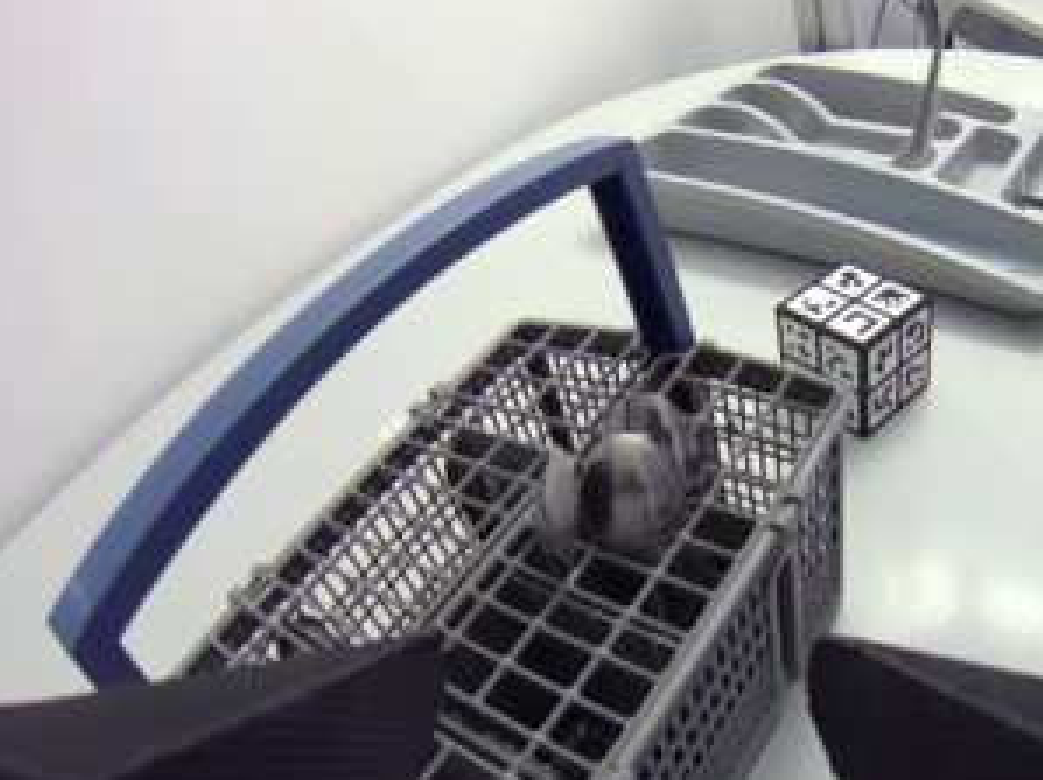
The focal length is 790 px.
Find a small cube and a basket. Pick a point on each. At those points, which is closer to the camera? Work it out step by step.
Small cube: at (855, 316), depth ≈ 38.5 cm
Basket: at (624, 652), depth ≈ 20.9 cm
Compare the depths: 20.9 < 38.5
Answer: basket
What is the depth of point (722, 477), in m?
0.240
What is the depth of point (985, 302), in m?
0.456
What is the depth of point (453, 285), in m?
0.618
